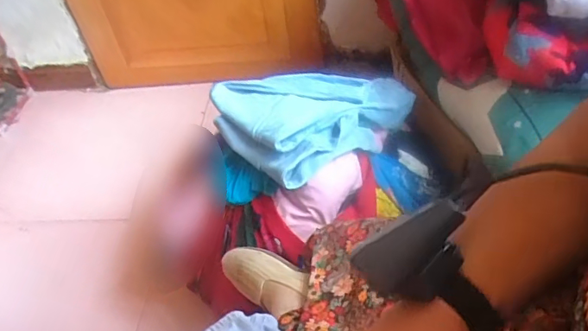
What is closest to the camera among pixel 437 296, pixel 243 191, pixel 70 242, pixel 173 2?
pixel 437 296

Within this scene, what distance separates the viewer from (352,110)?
839 mm

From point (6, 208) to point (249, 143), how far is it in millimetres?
1005

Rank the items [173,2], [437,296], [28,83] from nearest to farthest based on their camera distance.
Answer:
[437,296] < [173,2] < [28,83]

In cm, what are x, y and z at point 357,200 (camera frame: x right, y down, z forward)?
(11.4, 6.3, 90.6)

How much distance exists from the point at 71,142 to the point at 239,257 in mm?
1075

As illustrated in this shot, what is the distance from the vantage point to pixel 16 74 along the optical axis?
1.768m

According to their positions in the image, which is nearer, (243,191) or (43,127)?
(243,191)

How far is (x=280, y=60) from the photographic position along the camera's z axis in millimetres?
1706

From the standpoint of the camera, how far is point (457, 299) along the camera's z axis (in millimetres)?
290

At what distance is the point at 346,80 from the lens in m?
0.889

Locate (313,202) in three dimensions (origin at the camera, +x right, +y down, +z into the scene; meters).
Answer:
(0.032, 0.059, 0.802)

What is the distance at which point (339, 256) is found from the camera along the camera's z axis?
632 mm

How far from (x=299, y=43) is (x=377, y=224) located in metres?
1.141

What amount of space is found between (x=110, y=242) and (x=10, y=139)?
1.933 feet

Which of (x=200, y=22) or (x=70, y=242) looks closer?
(x=70, y=242)

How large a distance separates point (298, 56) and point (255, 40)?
0.497ft

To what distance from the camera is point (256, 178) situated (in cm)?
83.4

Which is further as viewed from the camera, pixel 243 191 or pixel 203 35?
pixel 203 35

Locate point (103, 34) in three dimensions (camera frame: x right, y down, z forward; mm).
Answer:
(-620, -428, 1683)

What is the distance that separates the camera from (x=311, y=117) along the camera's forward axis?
875 millimetres

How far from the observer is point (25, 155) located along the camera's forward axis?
61.98 inches

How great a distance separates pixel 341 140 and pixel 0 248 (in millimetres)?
1082
